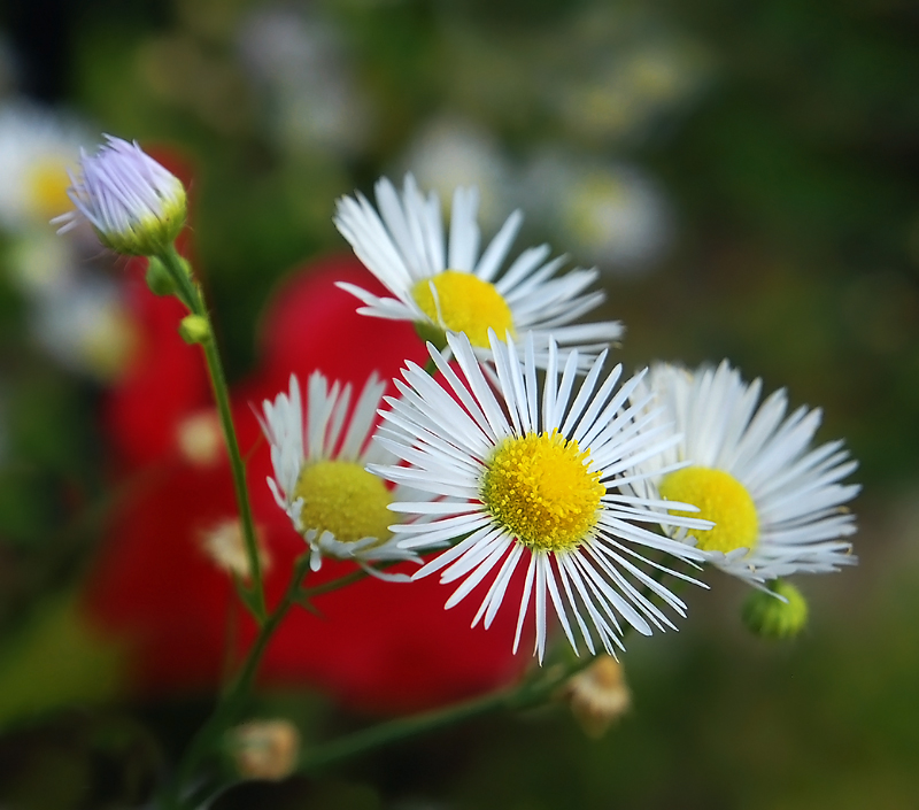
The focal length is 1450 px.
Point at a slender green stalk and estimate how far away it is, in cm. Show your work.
Position in the image: (454, 714)
Endpoints: (299, 769), (664, 576)
Apparent span = sqrt((664 - 299)^2 + (769 - 576)^2) = 413 px
Physical span: about 2.1 cm
Depth = focal length * physical span / apparent span = 1450 * 2.1 / 413 = 7.4 cm
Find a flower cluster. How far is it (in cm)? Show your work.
Position in the image: (485, 437)
Endpoints: (71, 218), (847, 563)
Apparent span = sqrt((847 - 71)^2 + (563 - 218)^2) = 849 px
Physical span: about 4.2 cm
Depth = focal length * physical span / apparent span = 1450 * 4.2 / 849 = 7.2 cm
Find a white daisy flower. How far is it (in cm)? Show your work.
Position in the image: (535, 491)
Endpoints: (414, 364), (671, 626)
Apparent span = sqrt((671 - 414)^2 + (626 - 364)^2) = 367 px
Physical span: about 1.8 cm
Depth = focal length * physical span / apparent span = 1450 * 1.8 / 367 = 7.1 cm
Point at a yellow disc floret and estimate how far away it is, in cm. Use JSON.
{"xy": [543, 491], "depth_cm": 6.9}
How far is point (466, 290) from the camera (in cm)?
7.6
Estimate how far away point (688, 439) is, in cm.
7.6
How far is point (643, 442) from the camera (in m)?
0.069
